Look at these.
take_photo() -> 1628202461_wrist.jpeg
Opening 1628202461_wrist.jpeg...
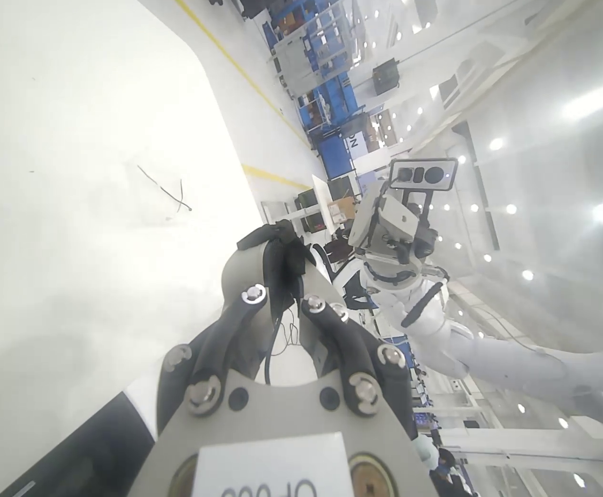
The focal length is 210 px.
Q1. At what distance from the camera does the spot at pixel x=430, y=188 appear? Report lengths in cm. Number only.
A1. 26

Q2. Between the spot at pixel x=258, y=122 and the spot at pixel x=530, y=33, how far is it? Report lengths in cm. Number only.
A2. 468

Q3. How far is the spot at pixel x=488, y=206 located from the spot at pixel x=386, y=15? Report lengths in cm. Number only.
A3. 463

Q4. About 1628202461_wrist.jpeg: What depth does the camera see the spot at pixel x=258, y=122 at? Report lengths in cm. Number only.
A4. 278

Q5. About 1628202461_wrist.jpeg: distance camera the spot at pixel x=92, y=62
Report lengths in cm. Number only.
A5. 27

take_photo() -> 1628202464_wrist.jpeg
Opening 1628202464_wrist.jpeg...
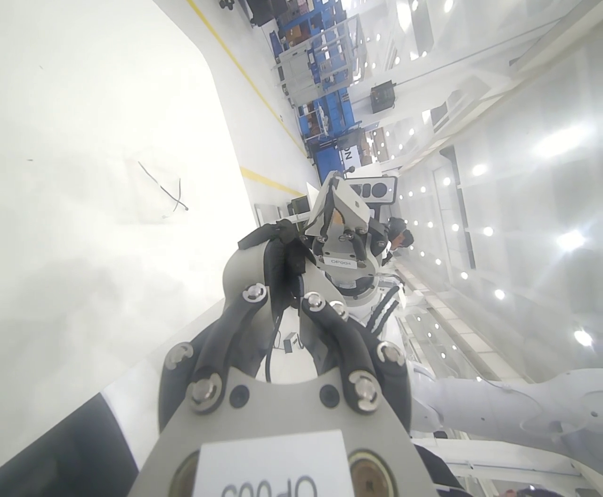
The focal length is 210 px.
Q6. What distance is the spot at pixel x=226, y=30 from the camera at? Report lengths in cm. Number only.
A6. 249

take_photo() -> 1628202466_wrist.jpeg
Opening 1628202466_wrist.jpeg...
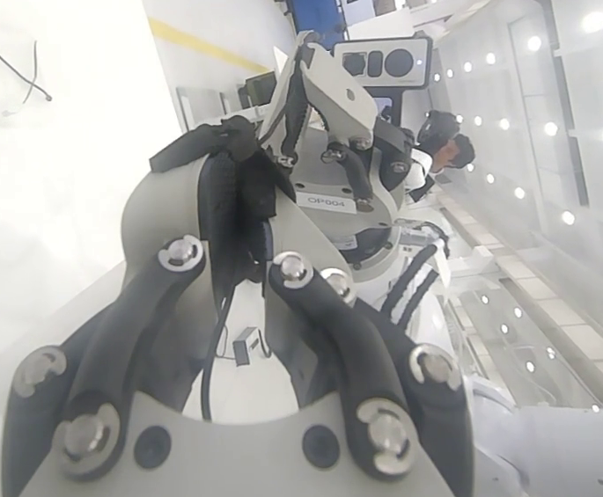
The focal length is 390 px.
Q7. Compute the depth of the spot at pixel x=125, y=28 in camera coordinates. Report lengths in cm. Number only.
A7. 46

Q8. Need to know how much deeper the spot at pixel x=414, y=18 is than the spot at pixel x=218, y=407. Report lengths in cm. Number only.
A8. 400

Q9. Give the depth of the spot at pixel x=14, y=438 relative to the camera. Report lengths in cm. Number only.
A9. 7

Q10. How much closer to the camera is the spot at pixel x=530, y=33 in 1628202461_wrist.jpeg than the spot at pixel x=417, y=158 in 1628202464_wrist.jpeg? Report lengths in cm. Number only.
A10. 232

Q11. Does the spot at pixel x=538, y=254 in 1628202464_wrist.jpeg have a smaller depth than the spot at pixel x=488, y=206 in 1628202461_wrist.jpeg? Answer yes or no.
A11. yes

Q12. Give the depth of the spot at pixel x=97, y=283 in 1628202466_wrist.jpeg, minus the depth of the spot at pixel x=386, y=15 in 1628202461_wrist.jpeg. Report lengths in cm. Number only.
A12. -411

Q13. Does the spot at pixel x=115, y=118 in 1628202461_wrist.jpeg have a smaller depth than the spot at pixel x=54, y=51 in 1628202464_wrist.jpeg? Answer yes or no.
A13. no

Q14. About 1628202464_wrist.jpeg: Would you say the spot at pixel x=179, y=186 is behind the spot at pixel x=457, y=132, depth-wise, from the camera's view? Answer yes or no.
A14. no

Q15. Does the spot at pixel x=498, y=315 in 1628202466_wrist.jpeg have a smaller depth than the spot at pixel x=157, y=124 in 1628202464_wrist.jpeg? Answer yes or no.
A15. no

